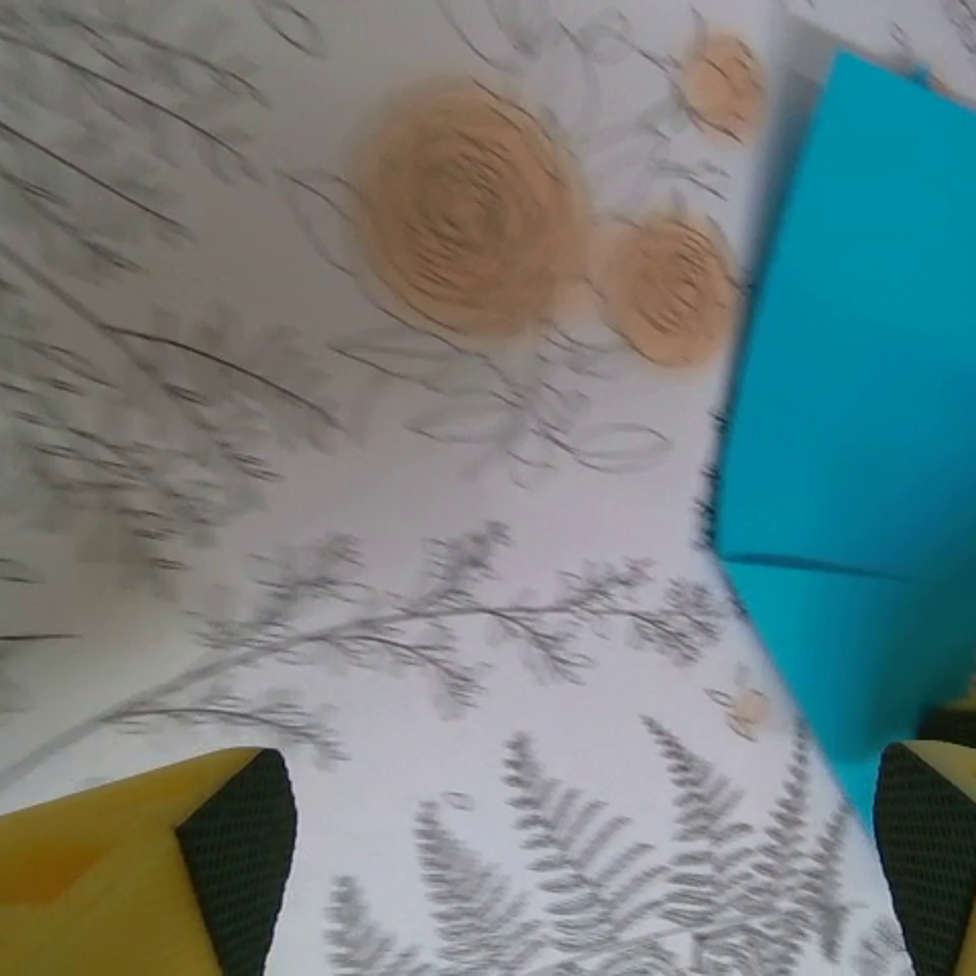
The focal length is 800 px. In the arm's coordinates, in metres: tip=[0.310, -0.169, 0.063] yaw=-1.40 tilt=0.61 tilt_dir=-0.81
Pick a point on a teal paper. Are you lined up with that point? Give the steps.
Teal paper: at (907, 407)
Where the gripper would land, going straight down: (436, 658)
Error right in the image: about 0.112 m
Error up in the image: about 0.041 m
Image right, in the arm's axes = (cos(yaw), sin(yaw)) = (cos(-1.40), sin(-1.40)) = (0.170, -0.985)
Image up, in the arm's axes = (-sin(yaw), cos(yaw)) = (0.985, 0.170)
Move = error right * image right + error up * image up = 0.112 * (0.170, -0.985) + 0.041 * (0.985, 0.170) = (0.059, -0.103) m
New position = tip + move = (0.310, -0.169) + (0.059, -0.103) = (0.369, -0.272) m
Length of the move = sqrt(0.059^2 + (-0.103)^2) = 0.119 m
Lined up (within 0.02 m)? 0.119 >= 0.02, so no
